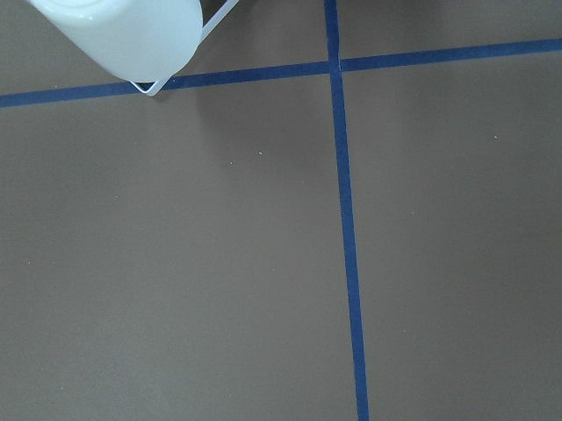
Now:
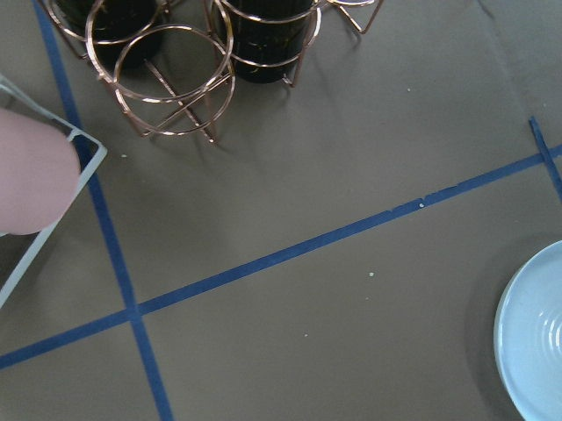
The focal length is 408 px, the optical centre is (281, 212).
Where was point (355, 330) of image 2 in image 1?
out of view
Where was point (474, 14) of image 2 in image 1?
out of view
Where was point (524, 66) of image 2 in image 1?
out of view
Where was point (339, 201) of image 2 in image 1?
out of view
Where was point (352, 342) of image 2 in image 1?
out of view
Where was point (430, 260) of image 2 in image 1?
out of view
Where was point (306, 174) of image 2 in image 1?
out of view
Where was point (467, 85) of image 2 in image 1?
out of view
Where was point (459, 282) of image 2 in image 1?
out of view
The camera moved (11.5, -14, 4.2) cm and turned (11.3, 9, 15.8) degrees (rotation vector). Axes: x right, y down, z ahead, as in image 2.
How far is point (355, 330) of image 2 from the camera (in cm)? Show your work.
Same point in image 1: out of view, so can't triangulate
Estimated depth ≈ 33.3 cm
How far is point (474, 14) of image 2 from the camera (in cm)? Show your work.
Same point in image 1: out of view, so can't triangulate
Estimated depth ≈ 38.3 cm
